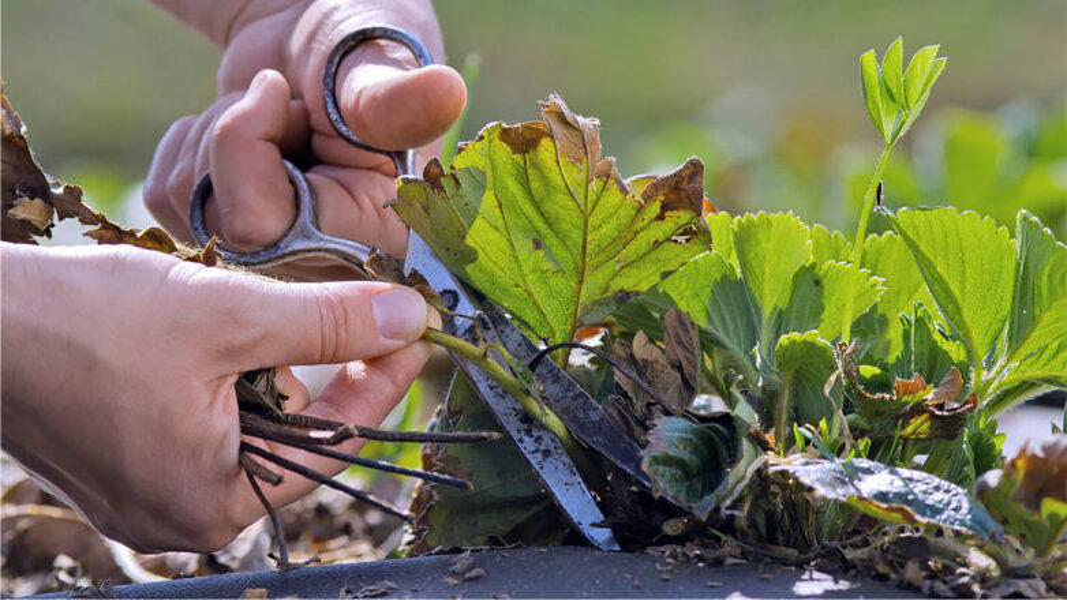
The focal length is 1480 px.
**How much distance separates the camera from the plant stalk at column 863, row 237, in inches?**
18 inches.

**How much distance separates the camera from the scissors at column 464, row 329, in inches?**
19 inches.

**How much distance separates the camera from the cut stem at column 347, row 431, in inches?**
17 inches.

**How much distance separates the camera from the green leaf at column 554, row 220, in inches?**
18 inches.

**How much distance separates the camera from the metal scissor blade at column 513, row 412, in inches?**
19 inches.

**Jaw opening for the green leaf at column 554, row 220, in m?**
0.10 metres.

